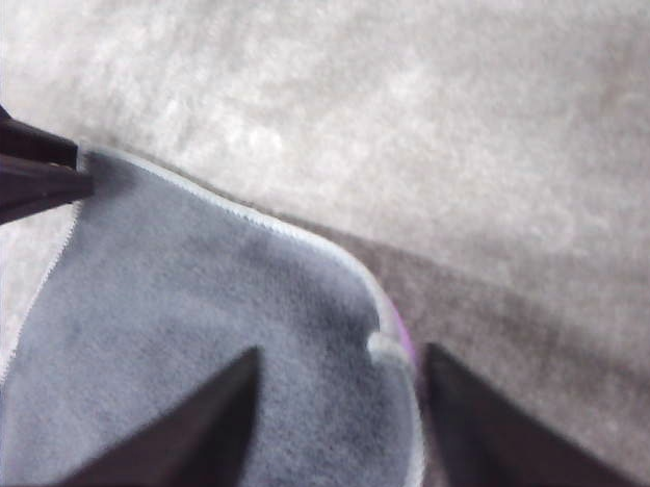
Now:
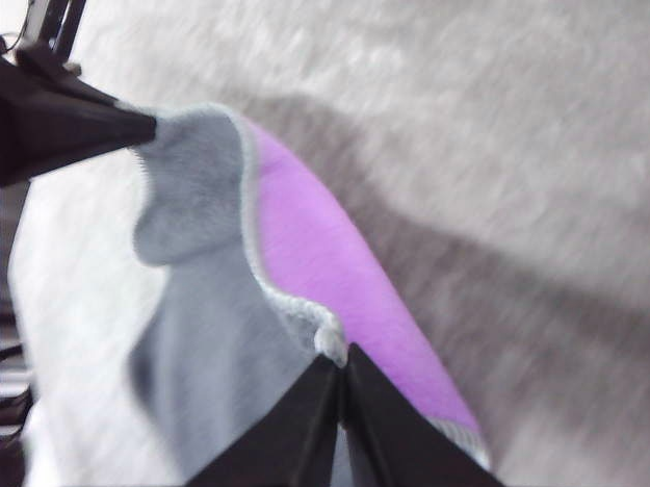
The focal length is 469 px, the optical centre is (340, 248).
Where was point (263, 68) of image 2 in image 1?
[134, 134]
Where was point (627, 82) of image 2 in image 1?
[491, 189]
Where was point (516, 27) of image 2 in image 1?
[390, 125]
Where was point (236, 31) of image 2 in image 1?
[104, 91]
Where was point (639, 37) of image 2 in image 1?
[499, 148]
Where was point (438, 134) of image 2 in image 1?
[321, 223]
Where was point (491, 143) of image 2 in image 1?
[372, 236]
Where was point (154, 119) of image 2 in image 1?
moved
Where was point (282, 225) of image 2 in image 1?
moved
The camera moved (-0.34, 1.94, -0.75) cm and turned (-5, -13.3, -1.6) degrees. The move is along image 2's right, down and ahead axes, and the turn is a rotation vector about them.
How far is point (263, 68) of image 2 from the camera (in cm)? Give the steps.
Match in image 1: (134, 134)
Lens distortion: small
Without the rotation = (134, 134) rotated by (5, 13.3, 1.6) degrees = (254, 95)
Parallax in y = 95 - 68 = 27 px
Pixels from centre = 95 - 248 = -153 px
Depth = (focal length · move down - pixels from centre · move ahead) / parallax = (469 · 1.94 - (-153) · (-0.75)) / 27 = (909.86 - 114.75) / 27 = 795.11 / 27 = 29.4 cm
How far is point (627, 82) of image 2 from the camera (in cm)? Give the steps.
Match in image 1: (491, 189)
Lens distortion: small
Without the rotation = (491, 189) rotated by (5, 13.3, 1.6) degrees = (630, 144)
Parallax in y = 144 - 82 = 62 px
Pixels from centre = 144 - 248 = -104 px
Depth = (focal length · move down - pixels from centre · move ahead) / parallax = (469 · 1.94 - (-104) · (-0.75)) / 62 = (909.86 - 78) / 62 = 831.86 / 62 = 13.4 cm
